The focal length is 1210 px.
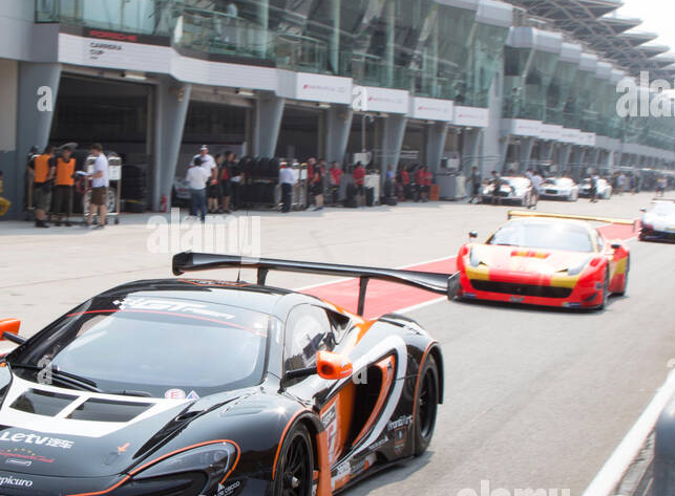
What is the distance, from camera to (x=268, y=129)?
44237 millimetres

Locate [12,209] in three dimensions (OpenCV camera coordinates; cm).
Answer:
(-837, -101, 3062)

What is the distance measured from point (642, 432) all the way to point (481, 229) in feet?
94.4

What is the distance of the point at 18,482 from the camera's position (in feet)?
16.6

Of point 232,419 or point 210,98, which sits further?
point 210,98

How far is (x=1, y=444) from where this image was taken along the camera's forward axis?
528 cm

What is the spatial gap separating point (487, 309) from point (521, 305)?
77cm

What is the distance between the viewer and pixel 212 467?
5.26 metres

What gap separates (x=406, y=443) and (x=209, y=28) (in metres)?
32.0

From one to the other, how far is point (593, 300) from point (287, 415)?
11.6 meters

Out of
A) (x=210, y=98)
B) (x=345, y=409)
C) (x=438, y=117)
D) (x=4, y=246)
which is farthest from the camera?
(x=438, y=117)

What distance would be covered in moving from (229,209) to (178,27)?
6171mm

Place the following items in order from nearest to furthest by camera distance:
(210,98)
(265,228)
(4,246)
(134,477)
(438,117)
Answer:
1. (134,477)
2. (4,246)
3. (265,228)
4. (210,98)
5. (438,117)

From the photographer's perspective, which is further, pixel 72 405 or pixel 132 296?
pixel 132 296

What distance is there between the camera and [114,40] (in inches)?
1254

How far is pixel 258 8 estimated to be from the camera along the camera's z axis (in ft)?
139

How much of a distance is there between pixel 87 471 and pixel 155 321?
1.55 meters

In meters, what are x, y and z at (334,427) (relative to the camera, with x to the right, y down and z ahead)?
(-0.02, 0.98, 6.60)

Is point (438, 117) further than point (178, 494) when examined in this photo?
Yes

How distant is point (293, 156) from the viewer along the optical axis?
5856 centimetres

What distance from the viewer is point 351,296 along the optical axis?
57.5 ft

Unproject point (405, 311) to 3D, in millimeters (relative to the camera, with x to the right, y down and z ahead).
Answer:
(880, 837, 15981)

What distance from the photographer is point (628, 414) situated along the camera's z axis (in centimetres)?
985
